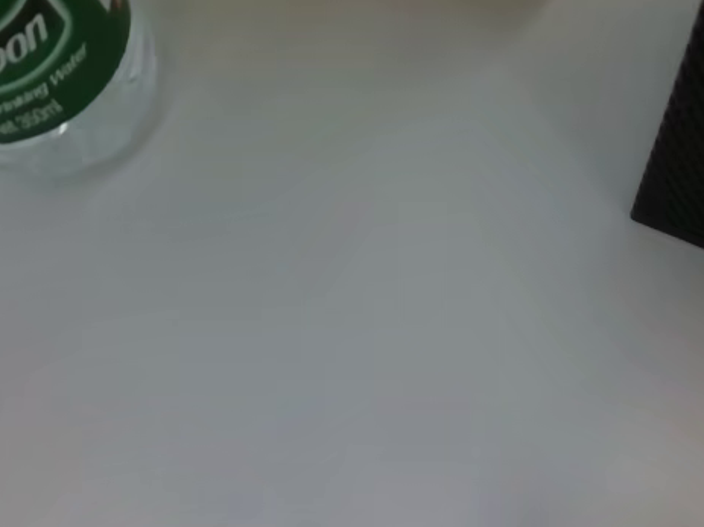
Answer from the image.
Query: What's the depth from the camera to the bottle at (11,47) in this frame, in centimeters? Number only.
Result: 19
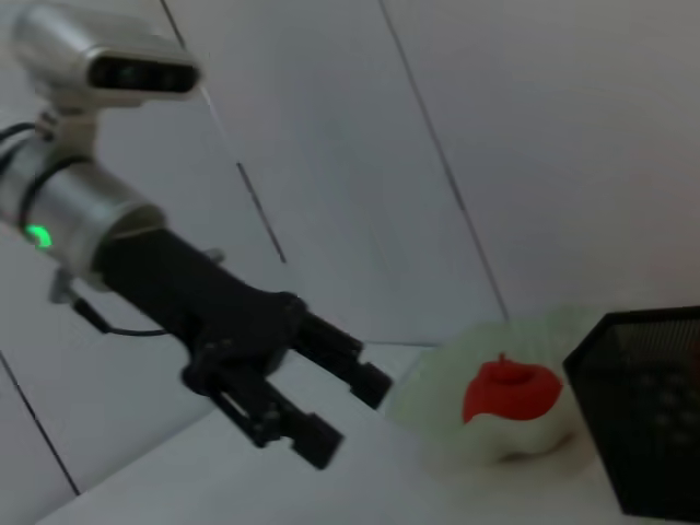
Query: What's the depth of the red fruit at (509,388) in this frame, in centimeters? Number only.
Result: 50
